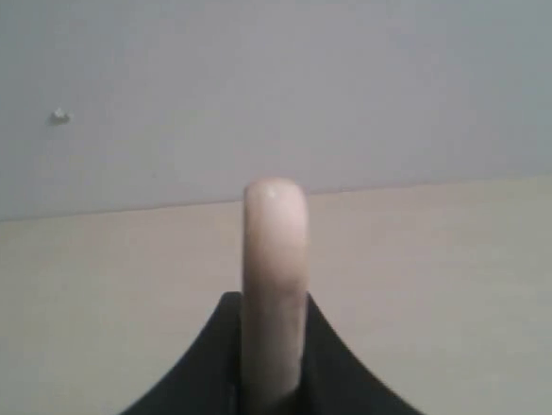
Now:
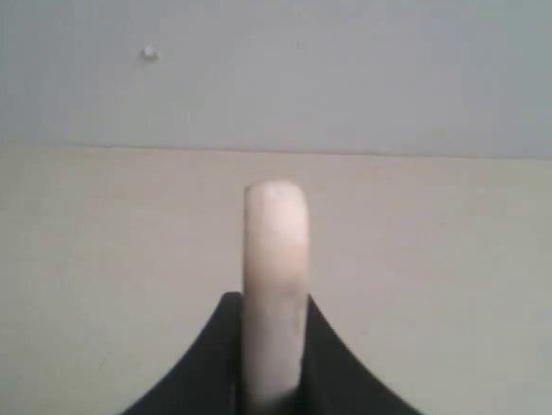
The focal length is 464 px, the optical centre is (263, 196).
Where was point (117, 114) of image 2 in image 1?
[25, 181]
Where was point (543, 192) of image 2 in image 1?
[440, 204]
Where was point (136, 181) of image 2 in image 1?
[50, 246]
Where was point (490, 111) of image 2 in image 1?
[385, 140]
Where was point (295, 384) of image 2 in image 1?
moved
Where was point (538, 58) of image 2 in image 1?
[416, 90]
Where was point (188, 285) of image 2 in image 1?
[121, 331]
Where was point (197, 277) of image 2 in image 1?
[131, 322]
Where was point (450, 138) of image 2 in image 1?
[356, 169]
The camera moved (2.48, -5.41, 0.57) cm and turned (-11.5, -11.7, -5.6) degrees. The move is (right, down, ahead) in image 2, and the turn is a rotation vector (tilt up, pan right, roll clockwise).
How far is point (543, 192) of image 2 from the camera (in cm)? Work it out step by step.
In image 1: (440, 204)
Lens distortion: small
With the camera's turn undone = (440, 204) rotated by (11.5, 11.7, 5.6) degrees = (566, 130)
Shift in y = 130 - 192 = -62 px
Pixels from centre = 130 - 196 = -66 px
Depth = (focal length · move down - pixels from centre · move ahead) / shift = (464 · (-5.41) - (-66) · 0.57) / (-62) = (-2510.24 - (-37.62)) / (-62) = -2472.62 / (-62) = 39.9 cm
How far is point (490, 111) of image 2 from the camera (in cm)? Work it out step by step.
In image 1: (385, 140)
Lens distortion: small
With the camera's turn undone = (385, 140) rotated by (11.5, 11.7, 5.6) degrees = (513, 52)
Shift in y = 52 - 111 = -59 px
Pixels from centre = 52 - 196 = -144 px
Depth = (focal length · move down - pixels from centre · move ahead) / shift = (464 · (-5.41) - (-144) · 0.57) / (-59) = (-2510.24 - (-82.08)) / (-59) = -2428.16 / (-59) = 41.2 cm
